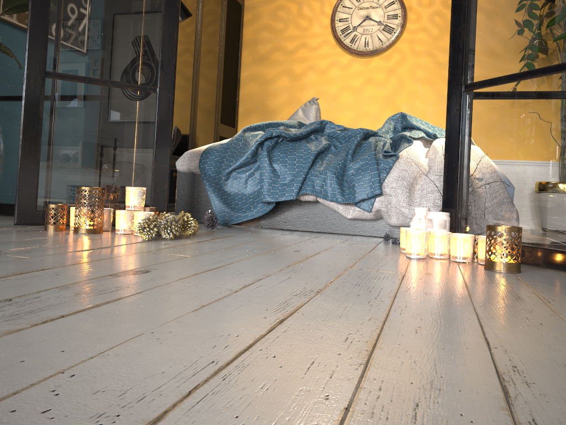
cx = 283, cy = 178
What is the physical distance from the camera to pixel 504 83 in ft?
5.80

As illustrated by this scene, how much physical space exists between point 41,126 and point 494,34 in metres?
1.86

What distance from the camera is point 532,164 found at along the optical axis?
5.42 ft

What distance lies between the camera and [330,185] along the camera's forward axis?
250cm

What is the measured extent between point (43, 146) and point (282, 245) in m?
1.11

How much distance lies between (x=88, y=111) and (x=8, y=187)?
0.84 metres

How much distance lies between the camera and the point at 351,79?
189 inches

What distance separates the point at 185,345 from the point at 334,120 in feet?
14.1

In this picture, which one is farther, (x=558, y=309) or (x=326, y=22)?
(x=326, y=22)

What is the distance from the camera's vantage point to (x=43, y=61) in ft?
6.84

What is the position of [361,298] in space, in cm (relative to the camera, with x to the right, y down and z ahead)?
(16, 25, 101)

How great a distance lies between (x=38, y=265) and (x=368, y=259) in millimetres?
987

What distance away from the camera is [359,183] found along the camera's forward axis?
242 centimetres

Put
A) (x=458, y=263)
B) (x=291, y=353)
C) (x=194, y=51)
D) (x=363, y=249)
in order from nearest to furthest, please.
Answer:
(x=291, y=353) < (x=458, y=263) < (x=363, y=249) < (x=194, y=51)

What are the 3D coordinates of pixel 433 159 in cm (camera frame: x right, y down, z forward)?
(78, -10, 255)

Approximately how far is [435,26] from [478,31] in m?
2.91

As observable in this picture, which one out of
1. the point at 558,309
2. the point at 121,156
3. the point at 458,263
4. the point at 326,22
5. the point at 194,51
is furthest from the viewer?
the point at 326,22

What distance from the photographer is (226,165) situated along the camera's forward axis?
2.68 meters

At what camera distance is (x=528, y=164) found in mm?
1667

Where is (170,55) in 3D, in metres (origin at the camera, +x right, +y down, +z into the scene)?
(-0.54, -0.59, 2.35)

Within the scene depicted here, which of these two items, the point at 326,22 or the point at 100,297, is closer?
the point at 100,297

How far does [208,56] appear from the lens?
4413 millimetres

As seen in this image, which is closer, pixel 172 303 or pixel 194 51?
pixel 172 303
